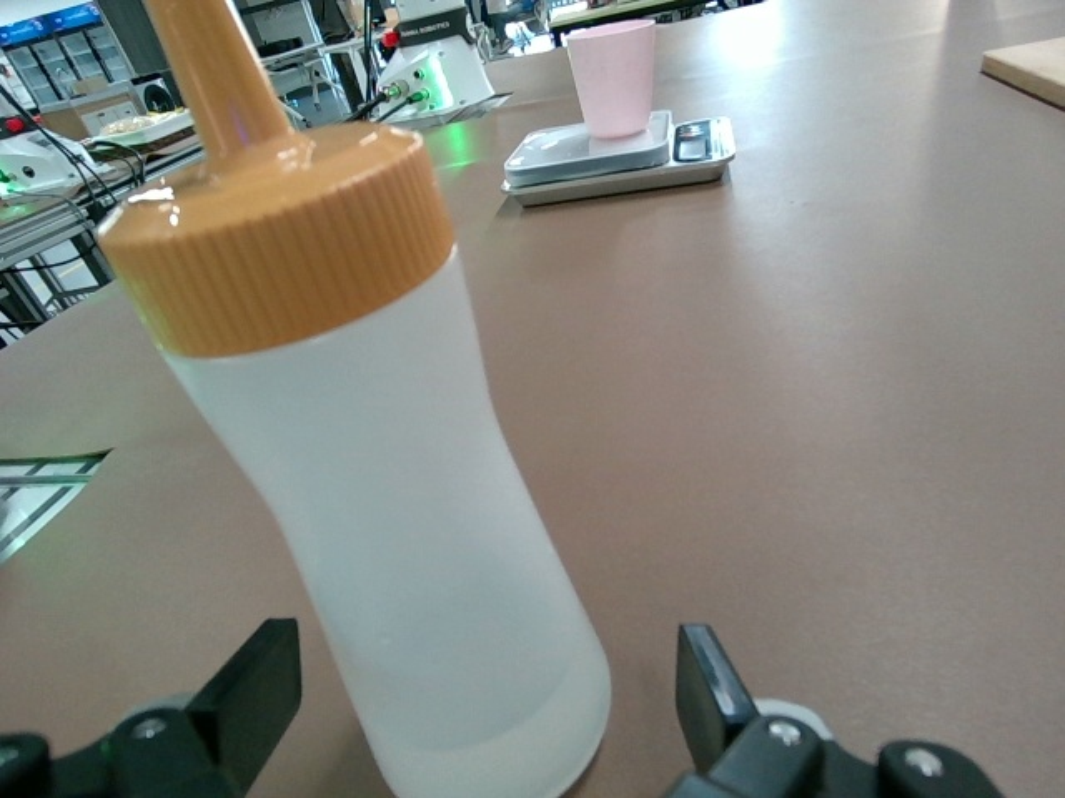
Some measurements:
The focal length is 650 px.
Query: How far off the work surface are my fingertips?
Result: I'd estimate 3.9 centimetres.
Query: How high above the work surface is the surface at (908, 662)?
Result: Its height is 0.0 centimetres.
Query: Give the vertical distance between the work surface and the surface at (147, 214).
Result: Its height is 15.9 centimetres.
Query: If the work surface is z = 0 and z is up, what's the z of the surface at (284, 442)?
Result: Its height is 12.2 centimetres.
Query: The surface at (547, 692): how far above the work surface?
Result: It's 3.6 centimetres up.
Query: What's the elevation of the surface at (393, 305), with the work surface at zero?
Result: It's 13.9 centimetres up.
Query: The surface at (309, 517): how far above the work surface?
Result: It's 10.5 centimetres up.
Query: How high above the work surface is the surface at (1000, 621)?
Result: Its height is 0.0 centimetres.
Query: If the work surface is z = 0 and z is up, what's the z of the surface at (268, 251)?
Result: It's 15.2 centimetres up.
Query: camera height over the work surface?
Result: The camera is at 17.5 centimetres.
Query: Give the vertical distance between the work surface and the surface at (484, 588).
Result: It's 7.5 centimetres up.
